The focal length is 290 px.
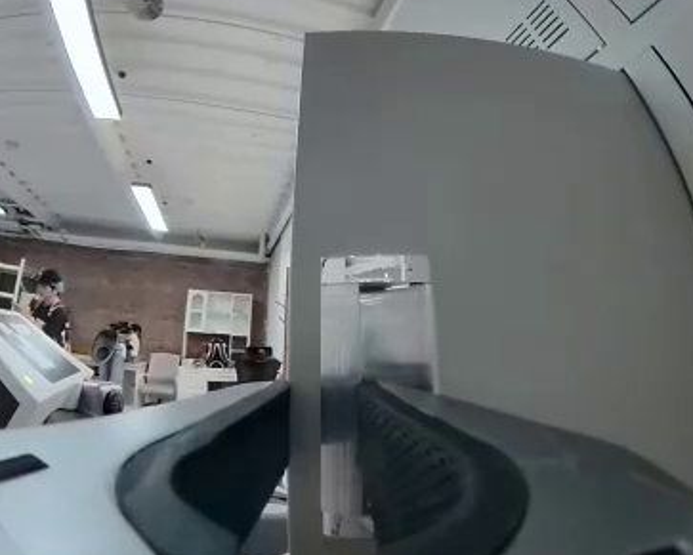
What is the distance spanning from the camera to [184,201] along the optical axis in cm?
320.8

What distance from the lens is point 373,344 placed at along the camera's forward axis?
0.371ft

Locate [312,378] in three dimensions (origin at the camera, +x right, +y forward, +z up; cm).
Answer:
(-1.3, 11.4, -4.1)

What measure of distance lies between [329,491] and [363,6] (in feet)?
6.35

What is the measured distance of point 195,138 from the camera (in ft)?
7.06

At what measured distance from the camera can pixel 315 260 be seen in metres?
0.12

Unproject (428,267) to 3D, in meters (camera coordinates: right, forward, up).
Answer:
(0.033, 0.113, 0.003)

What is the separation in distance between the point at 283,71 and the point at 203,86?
609 mm

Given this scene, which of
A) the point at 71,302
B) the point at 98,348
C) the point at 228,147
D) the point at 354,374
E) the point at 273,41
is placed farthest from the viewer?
the point at 71,302

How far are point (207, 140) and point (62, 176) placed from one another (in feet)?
6.61

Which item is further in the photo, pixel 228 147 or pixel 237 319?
pixel 237 319

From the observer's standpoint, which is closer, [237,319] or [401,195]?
[401,195]

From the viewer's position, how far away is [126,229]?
3.72 metres

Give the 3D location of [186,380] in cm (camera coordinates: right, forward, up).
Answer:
(-210.7, 347.1, -142.8)

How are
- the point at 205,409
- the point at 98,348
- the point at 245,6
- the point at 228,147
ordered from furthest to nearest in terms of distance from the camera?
the point at 98,348 > the point at 228,147 > the point at 245,6 > the point at 205,409

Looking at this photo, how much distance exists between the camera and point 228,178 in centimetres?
281.7

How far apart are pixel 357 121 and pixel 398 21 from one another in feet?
5.30

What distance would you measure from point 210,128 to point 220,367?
3197 millimetres

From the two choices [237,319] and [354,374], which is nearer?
[354,374]

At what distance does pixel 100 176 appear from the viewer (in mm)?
2429

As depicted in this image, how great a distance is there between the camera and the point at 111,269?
12.227 feet

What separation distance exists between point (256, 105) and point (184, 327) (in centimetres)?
341.4

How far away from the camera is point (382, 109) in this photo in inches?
4.80
